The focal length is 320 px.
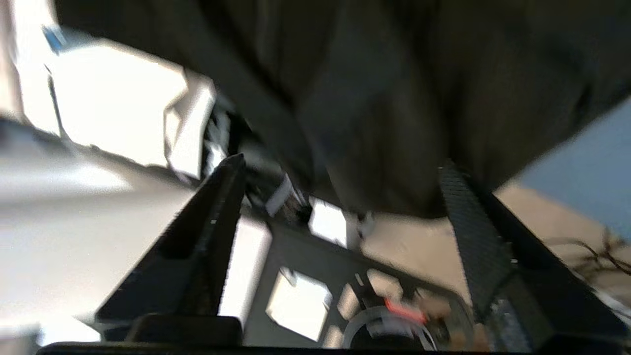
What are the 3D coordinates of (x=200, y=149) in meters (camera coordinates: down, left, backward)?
(-0.074, 0.295, -0.803)

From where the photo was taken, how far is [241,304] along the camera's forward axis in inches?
13.11

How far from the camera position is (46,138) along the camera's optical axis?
392mm

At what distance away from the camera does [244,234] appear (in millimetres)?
331

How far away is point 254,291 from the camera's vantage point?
1.088 feet

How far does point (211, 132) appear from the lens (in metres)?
0.801

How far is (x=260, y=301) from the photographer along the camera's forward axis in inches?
13.13

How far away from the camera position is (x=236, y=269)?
0.328 metres

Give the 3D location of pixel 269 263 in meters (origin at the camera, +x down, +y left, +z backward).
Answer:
(0.088, 0.049, -0.328)

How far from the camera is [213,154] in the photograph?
0.817 meters

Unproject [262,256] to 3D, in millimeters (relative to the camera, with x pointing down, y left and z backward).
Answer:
(81, 57, -328)

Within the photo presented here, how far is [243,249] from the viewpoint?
0.328 metres
